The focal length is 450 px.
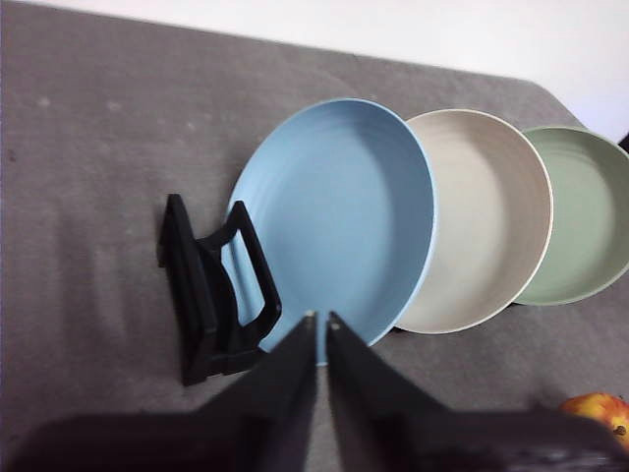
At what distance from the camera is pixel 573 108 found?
1.17 meters

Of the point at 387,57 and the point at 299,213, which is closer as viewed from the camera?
the point at 299,213

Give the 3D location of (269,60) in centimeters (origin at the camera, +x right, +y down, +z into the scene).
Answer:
(-7.9, -26.8, 68.1)

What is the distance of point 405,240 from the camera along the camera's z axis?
0.30 meters

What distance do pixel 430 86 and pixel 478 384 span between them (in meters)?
0.59

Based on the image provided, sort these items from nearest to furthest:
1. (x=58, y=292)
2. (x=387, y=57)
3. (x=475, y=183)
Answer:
1. (x=58, y=292)
2. (x=475, y=183)
3. (x=387, y=57)

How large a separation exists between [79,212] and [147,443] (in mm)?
390

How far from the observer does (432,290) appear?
1.302ft

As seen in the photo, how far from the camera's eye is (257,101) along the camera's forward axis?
23.50 inches

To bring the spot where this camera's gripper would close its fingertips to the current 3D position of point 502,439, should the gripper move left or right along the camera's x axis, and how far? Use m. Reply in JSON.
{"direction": "right", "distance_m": 0.021}

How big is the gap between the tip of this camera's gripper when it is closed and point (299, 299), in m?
0.23

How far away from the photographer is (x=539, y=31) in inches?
36.44

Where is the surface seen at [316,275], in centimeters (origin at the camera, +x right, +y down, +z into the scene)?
(-0.4, 3.1, 35.7)

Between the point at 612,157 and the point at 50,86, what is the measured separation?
59.3cm

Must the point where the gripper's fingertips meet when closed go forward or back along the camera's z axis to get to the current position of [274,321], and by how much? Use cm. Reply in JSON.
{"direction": "forward", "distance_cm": 18.5}

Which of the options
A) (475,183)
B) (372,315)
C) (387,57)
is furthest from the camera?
(387,57)

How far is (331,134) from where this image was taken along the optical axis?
370 mm

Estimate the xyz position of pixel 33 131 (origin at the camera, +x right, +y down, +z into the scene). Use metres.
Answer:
(-0.276, -0.101, 0.429)

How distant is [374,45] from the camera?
81.4 cm

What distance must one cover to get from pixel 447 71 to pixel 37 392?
0.88 m

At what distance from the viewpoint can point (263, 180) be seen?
0.40 meters

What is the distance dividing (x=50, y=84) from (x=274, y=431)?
52.9 centimetres

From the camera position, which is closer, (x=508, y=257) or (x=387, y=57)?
(x=508, y=257)

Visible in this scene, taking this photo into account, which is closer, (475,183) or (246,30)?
(475,183)

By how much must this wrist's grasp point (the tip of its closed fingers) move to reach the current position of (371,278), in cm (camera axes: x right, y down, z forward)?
(3.6, 0.4, 18.9)

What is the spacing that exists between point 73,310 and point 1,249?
76 millimetres

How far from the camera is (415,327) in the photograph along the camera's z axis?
0.38 meters
